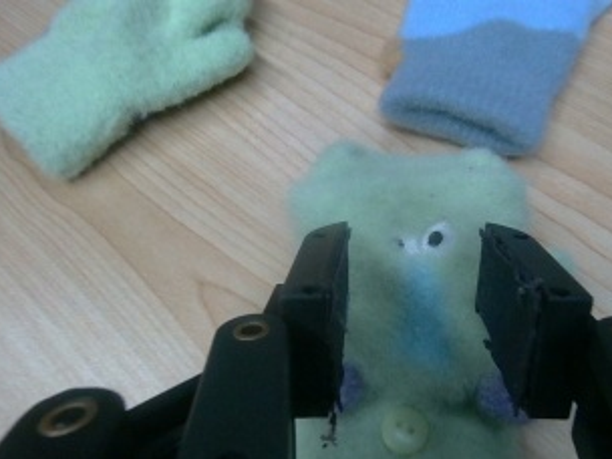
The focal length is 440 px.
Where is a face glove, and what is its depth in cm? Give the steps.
Position in the image: (490, 49)
Edge pixels: (401, 34), (564, 80)
Apparent size = √((564 − 401)² + (80 − 34)²) = 169 px
Real size ≈ 6.5 cm
Depth = focal length × real size / apparent size = 440 × 6.5 / 169 = 16.9 cm
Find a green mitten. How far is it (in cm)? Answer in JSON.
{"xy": [127, 55], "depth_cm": 15.6}
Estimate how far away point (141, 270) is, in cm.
14.1
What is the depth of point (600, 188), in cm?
14.9
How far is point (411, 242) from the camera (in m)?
0.101
